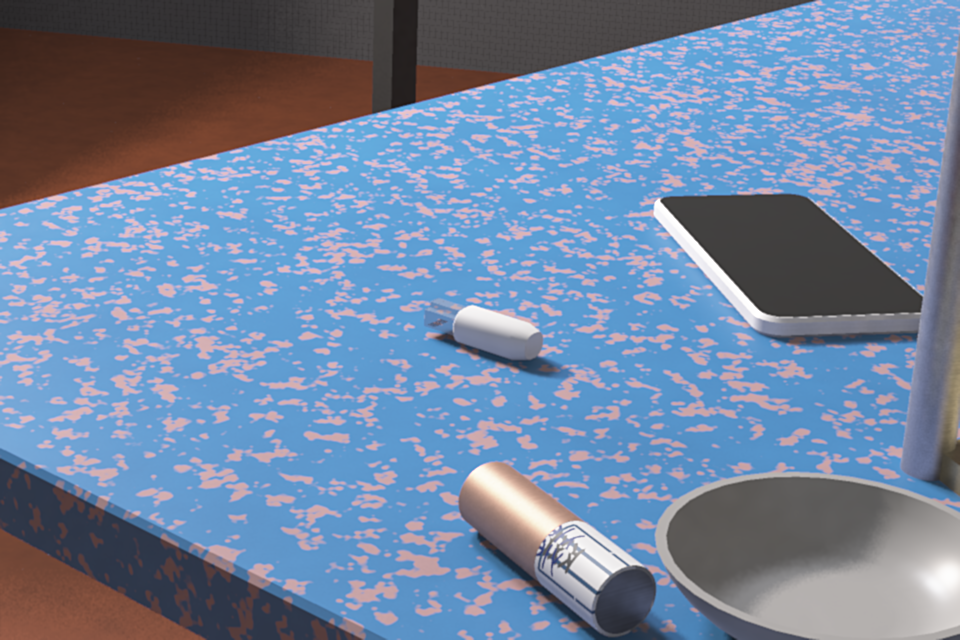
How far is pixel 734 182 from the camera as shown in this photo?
0.879m

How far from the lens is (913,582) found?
0.509 meters

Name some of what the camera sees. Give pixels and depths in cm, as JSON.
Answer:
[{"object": "phone", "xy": [790, 266], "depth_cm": 74.4}, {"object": "plug", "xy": [485, 329], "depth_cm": 66.1}]

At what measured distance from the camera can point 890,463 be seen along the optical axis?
0.593 meters

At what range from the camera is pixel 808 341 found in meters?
0.690

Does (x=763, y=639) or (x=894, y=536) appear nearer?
(x=763, y=639)

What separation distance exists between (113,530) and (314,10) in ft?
12.041

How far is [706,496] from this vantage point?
1.705 ft

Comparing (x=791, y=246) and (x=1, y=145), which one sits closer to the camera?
(x=791, y=246)

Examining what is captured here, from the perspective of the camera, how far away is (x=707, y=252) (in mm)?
756

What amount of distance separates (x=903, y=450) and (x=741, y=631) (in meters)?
0.150

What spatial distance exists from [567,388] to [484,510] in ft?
0.413

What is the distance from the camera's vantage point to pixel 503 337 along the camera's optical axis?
2.152ft

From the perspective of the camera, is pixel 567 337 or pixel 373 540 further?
pixel 567 337

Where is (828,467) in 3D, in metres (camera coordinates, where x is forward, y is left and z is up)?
(0.588, -0.112, -0.048)

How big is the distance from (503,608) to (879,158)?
0.501 meters

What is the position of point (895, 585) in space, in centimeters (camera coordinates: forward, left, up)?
(50.9, -11.6, -7.4)

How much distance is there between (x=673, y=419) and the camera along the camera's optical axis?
0.618 metres
